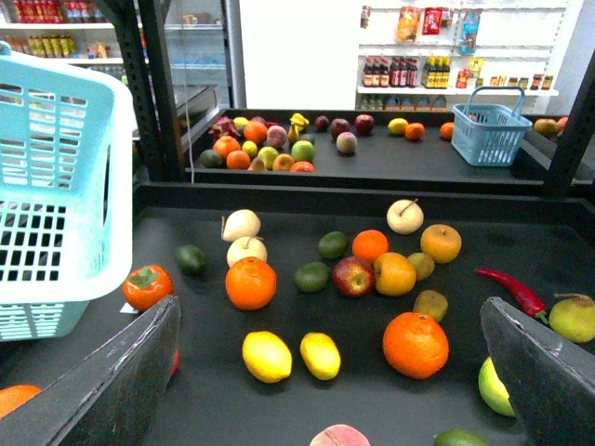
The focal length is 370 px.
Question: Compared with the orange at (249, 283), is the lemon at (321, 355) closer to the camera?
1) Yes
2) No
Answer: 1

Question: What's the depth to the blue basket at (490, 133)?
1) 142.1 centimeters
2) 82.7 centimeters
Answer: 1

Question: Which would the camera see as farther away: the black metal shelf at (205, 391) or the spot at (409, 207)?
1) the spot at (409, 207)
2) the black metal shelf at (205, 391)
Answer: 1

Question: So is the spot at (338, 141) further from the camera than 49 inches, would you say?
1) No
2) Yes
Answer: 2

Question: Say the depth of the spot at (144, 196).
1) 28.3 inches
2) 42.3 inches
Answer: 2

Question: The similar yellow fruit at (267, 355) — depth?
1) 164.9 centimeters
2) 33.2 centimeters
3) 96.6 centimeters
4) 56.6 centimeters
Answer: 4

